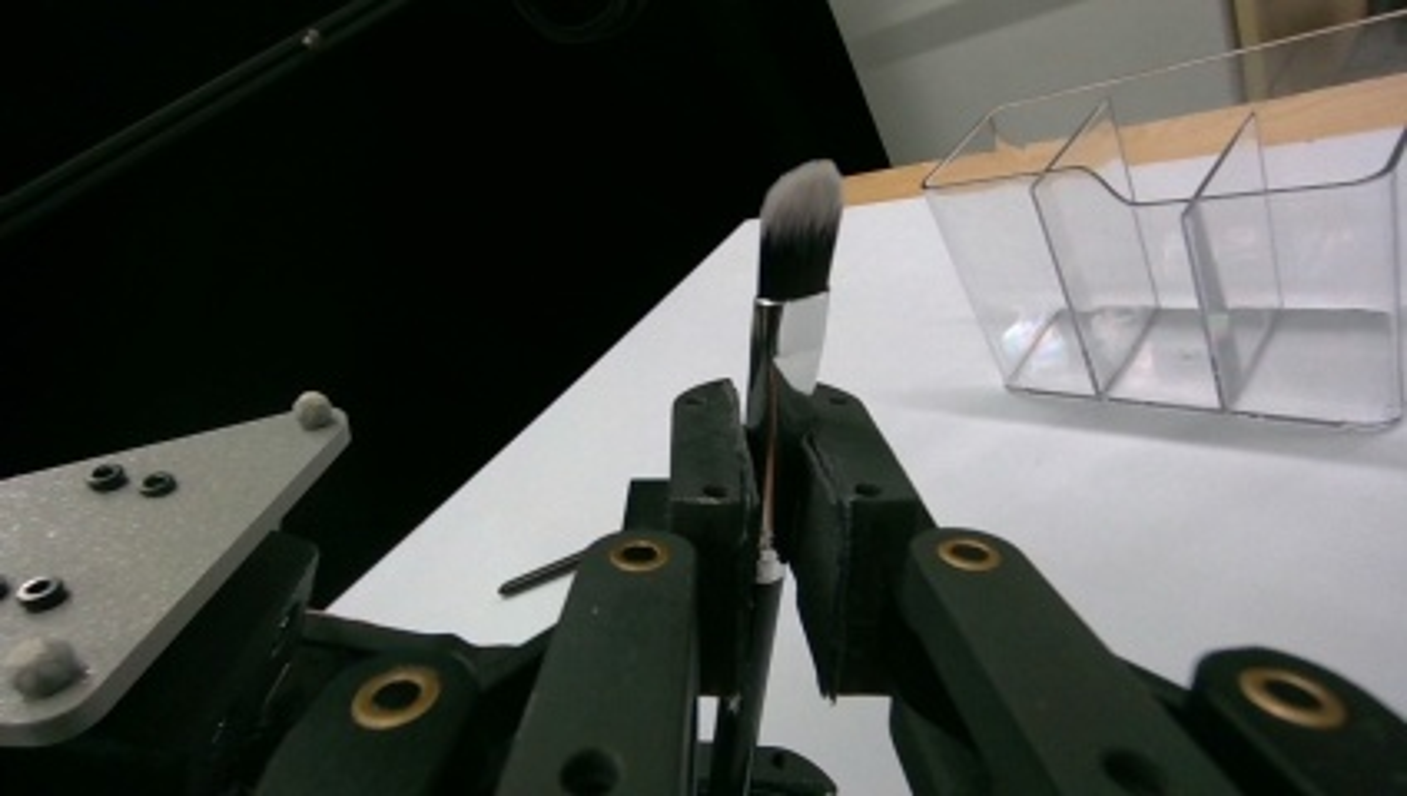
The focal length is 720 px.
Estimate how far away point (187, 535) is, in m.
0.100
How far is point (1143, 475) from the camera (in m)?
0.243
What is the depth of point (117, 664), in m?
0.087
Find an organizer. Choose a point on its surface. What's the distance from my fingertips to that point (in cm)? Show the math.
Where the fingertips would meet: at (758, 453), depth ≈ 11.2 cm
Organizer: at (1166, 203), depth ≈ 20.6 cm
Ahead = object depth - fingertip depth = 20.6 - 11.2 = 9.4 cm
Right of the fingertips ≈ 12.5 cm
Down from the fingertips ≈ -6.5 cm
Straight-line distance = √(ahead² + right² + down²) = √(9.4² + 12.5² + (-6.5)²) = 16.9 cm
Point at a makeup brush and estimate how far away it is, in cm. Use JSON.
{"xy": [804, 203], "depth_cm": 8.4}
